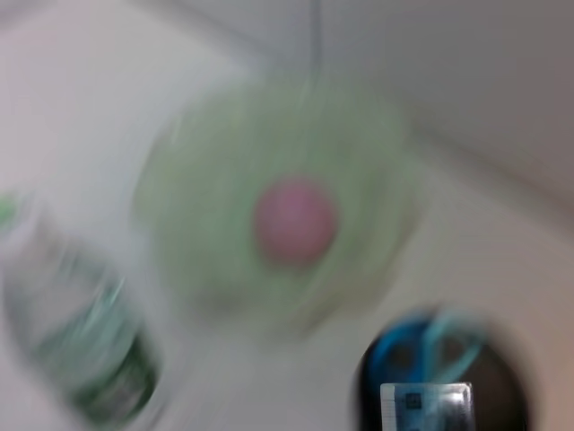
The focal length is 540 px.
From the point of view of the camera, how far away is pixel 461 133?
0.42 metres

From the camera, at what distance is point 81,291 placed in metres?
0.45

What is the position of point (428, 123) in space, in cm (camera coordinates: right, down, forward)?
(11.0, -7.6, 44.3)

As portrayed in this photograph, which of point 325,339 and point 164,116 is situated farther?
point 164,116

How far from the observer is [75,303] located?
17.49 inches

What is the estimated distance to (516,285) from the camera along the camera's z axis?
420 millimetres

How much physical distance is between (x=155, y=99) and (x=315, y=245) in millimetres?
294

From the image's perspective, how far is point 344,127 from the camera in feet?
1.64

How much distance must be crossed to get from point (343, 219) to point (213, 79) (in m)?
0.27

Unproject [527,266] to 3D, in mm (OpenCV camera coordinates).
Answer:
(184, 39, 431)

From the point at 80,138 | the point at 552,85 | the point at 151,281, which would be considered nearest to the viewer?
the point at 552,85

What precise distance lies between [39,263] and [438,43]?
14.63 inches

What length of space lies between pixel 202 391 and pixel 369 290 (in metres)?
0.15

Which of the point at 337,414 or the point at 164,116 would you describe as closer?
the point at 337,414

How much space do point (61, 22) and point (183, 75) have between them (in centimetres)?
23.6

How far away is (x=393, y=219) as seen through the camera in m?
0.47

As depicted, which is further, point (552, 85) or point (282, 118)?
point (282, 118)

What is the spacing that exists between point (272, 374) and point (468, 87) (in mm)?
250

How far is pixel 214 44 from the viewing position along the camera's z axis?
64.2 cm

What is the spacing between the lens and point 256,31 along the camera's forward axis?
537 mm

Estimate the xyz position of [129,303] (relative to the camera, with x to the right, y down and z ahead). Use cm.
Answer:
(-13.2, 6.9, 43.9)

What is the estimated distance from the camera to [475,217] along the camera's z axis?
1.524 ft

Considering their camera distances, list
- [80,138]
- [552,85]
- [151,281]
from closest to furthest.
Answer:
[552,85] < [151,281] < [80,138]
